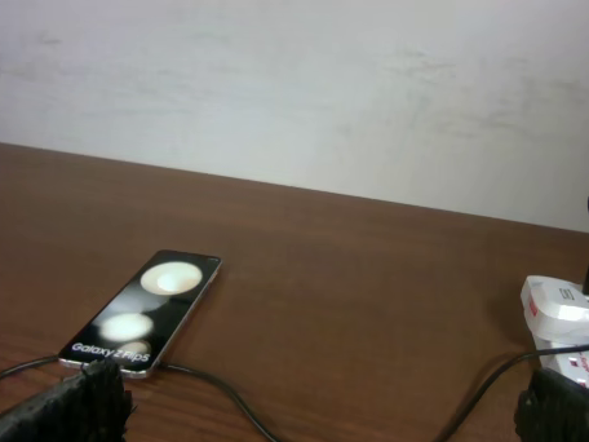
How much approach distance remains between the fingertips and the phone? 22.1 centimetres
Which direction and how far sideways to align the fingertips with the phone? left by 15.5 centimetres
